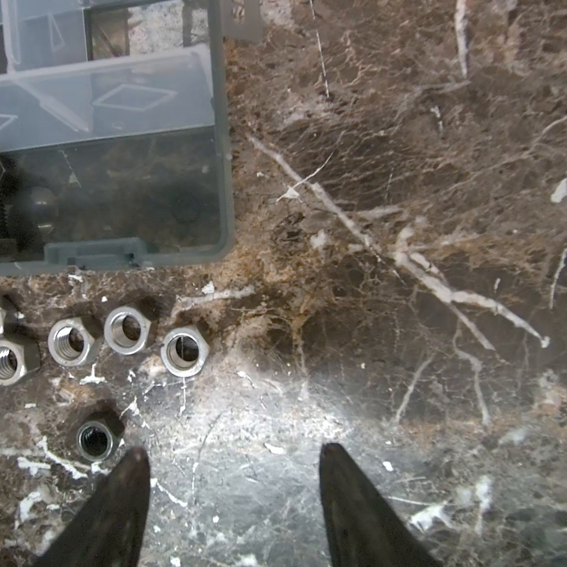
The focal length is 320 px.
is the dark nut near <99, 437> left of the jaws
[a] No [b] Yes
b
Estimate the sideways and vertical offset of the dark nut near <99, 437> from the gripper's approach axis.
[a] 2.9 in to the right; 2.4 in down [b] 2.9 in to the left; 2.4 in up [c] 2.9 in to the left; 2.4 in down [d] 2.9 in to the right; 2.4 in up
c
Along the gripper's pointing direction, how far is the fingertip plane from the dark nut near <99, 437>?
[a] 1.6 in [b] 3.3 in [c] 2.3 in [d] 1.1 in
c
